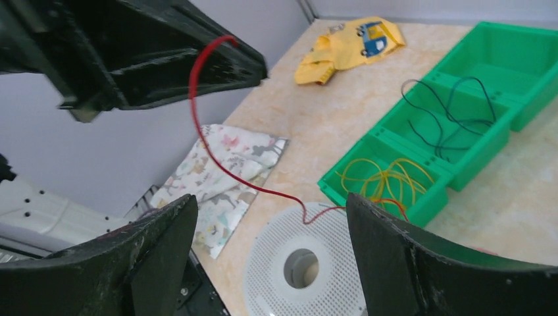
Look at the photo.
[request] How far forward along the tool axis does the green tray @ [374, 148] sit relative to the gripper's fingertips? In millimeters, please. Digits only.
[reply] 239
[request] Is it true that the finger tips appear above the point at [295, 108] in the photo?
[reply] no
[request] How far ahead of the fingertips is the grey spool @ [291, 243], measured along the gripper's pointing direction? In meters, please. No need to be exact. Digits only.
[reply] 0.10
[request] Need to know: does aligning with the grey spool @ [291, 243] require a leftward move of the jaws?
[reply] no
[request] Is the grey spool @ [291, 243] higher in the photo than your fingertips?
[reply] no
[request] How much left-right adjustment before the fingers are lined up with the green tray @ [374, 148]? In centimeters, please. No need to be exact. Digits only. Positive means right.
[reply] 16
